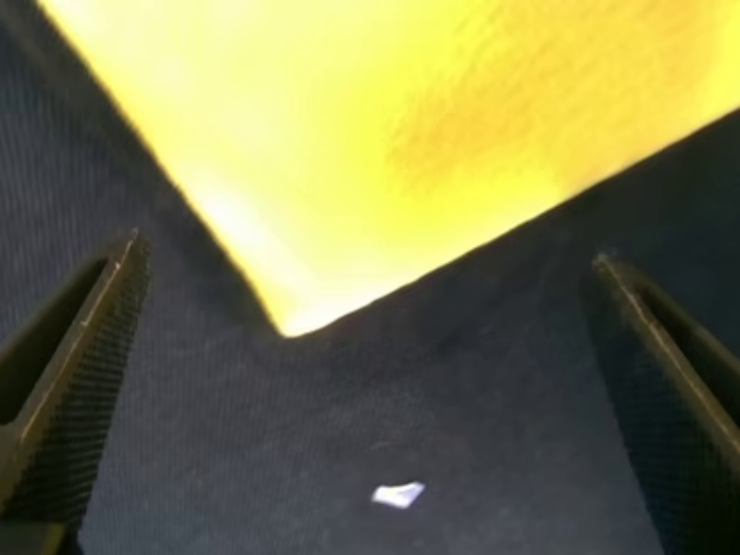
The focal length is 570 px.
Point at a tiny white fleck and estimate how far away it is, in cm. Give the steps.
Location: (398, 495)
Edges: (371, 499), (420, 494)
Size in pixels = sqrt((420 - 371)**2 + (499 - 494)**2) = 49 px
Actual size ~ 1.7 cm
Distance = focal length * actual size / size in pixels = 570 * 1.7 / 49 = 19.8 cm
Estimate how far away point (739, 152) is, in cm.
12.9
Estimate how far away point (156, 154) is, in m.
0.135
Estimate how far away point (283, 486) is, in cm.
19.2
